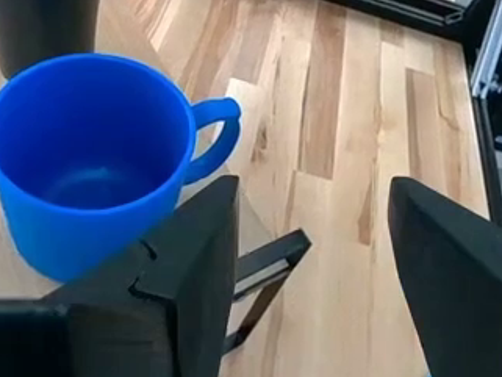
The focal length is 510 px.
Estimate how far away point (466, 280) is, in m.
0.07
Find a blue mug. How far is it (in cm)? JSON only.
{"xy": [94, 163], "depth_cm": 28.1}
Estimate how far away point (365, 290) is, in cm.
45.7
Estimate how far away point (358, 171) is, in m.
0.55
